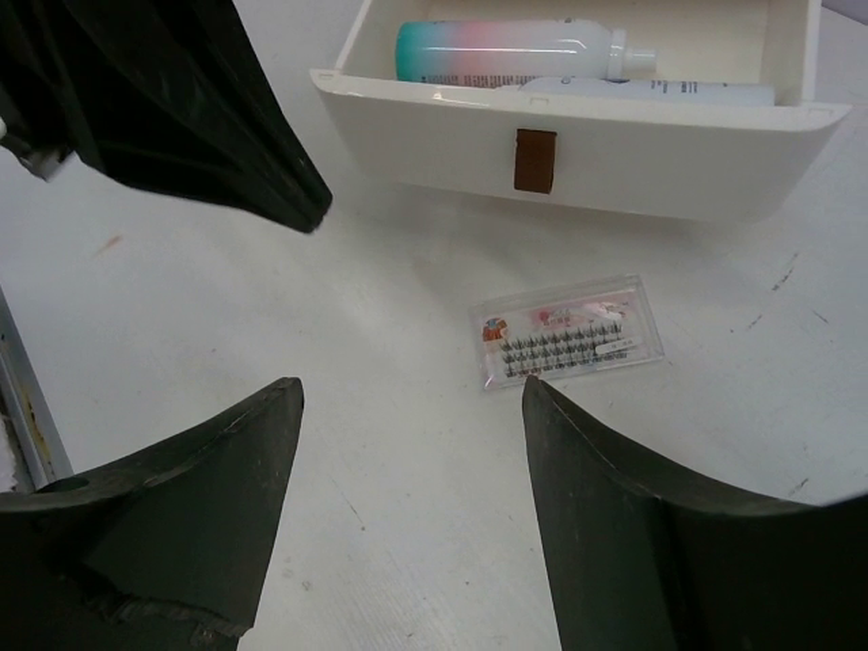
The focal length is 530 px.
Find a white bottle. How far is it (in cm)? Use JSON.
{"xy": [651, 91], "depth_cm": 27.5}
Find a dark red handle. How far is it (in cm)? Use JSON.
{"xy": [536, 160], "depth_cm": 28.1}
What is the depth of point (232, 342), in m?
0.414
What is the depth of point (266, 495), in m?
0.120
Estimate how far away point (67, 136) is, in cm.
18.4
